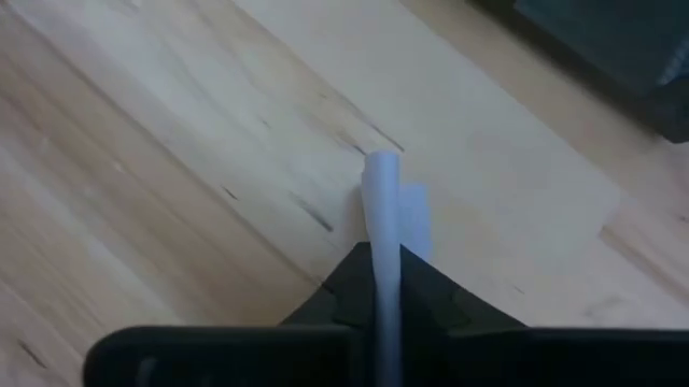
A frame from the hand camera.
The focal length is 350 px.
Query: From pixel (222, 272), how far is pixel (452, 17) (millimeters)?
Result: roughly 110 mm
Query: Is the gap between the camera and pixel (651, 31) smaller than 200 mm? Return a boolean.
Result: true
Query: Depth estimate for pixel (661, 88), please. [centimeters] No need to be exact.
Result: roughly 12 cm
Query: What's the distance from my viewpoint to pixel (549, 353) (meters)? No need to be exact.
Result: roughly 0.04 m
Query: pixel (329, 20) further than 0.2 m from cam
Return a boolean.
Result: false
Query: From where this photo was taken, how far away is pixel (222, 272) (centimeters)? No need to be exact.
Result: roughly 10 cm
